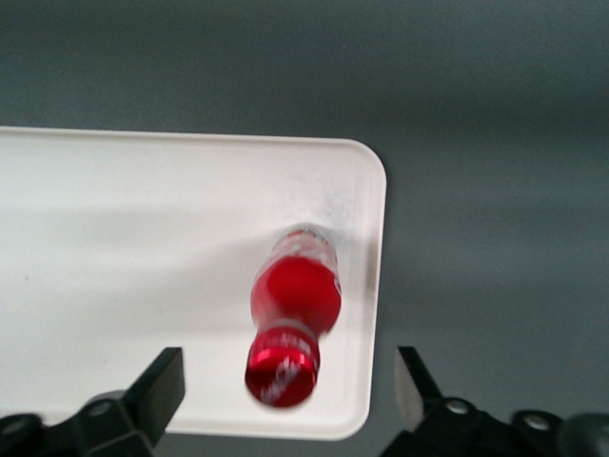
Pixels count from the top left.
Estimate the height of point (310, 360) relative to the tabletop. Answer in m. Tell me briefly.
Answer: Point (310, 360) is 0.180 m above the tabletop.
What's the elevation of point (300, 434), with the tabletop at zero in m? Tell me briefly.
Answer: Point (300, 434) is 0.000 m above the tabletop.
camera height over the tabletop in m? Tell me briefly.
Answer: The camera is 0.305 m above the tabletop.
